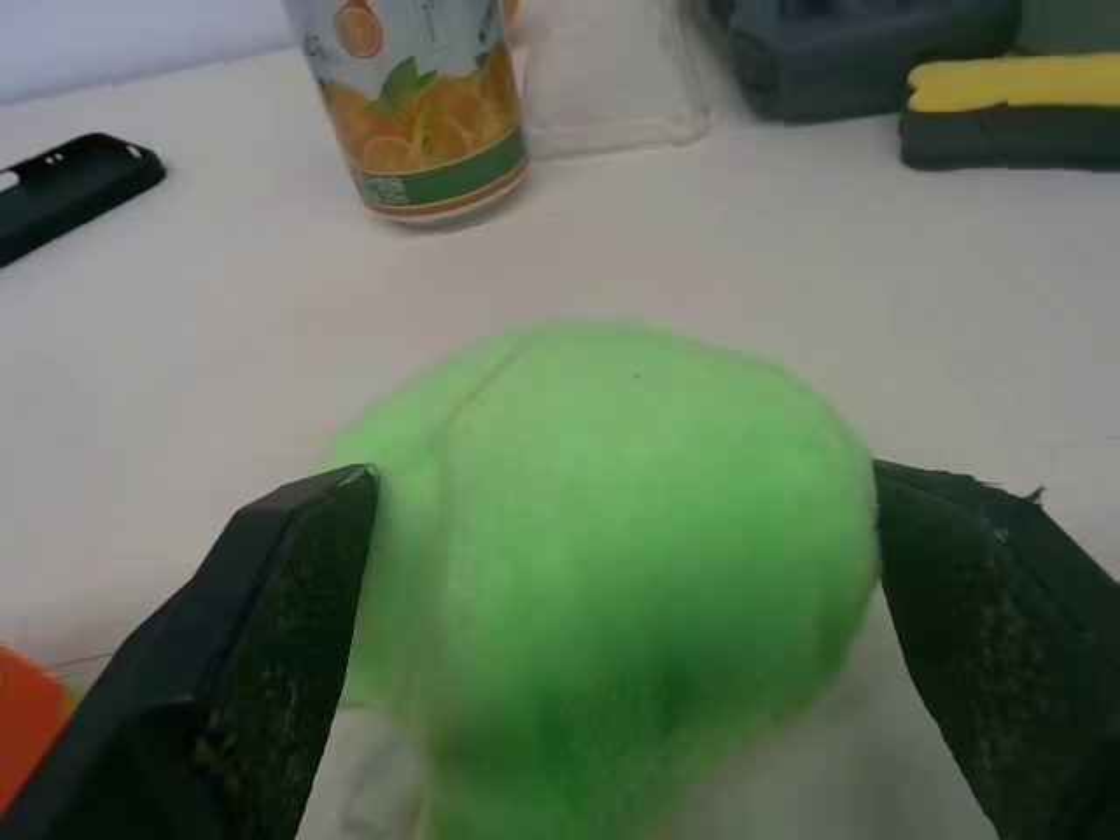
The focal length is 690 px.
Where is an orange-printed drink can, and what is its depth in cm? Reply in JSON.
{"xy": [412, 97], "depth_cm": 22.2}
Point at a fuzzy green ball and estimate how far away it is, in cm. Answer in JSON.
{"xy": [604, 543], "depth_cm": 8.2}
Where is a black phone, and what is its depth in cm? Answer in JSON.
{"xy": [69, 175], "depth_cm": 33.0}
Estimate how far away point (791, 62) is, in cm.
25.1
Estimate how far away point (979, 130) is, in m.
0.227
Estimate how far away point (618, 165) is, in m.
0.277
